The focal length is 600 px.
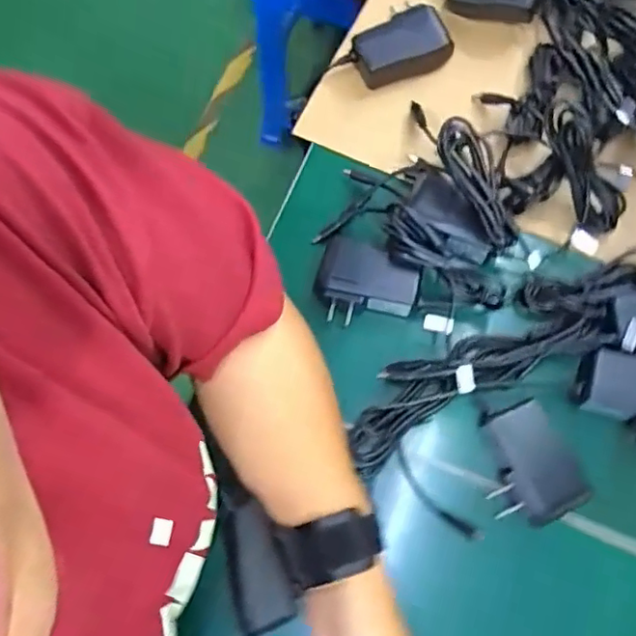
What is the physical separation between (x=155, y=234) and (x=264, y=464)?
7.18 inches

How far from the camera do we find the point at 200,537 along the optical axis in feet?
1.050

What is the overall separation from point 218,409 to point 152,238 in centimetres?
15.8

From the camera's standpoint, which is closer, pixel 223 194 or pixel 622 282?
pixel 223 194

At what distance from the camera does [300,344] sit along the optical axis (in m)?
0.392

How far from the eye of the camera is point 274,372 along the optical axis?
39.2 cm

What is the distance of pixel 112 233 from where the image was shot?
0.236 metres

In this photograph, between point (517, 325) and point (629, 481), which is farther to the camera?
point (517, 325)

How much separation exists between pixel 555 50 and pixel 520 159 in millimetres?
95

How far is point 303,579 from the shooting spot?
34.0 centimetres

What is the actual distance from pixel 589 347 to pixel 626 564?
0.230m

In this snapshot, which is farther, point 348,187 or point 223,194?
point 348,187

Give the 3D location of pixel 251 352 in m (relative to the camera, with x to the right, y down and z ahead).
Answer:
(-0.043, 0.023, 0.390)

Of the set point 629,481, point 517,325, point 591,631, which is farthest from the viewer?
point 591,631

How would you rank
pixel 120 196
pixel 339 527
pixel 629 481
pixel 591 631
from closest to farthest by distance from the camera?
pixel 120 196, pixel 339 527, pixel 629 481, pixel 591 631

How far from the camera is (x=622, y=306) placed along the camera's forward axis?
0.397m

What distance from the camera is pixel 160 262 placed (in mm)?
266

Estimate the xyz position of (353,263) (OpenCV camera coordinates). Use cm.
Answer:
(2.5, -3.8, 42.5)

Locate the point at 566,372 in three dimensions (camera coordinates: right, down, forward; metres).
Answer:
(0.166, 0.036, 0.399)

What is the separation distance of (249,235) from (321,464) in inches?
6.03

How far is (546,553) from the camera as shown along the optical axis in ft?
1.731

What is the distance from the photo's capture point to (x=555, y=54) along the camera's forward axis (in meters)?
0.472

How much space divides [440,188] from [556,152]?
0.276 feet
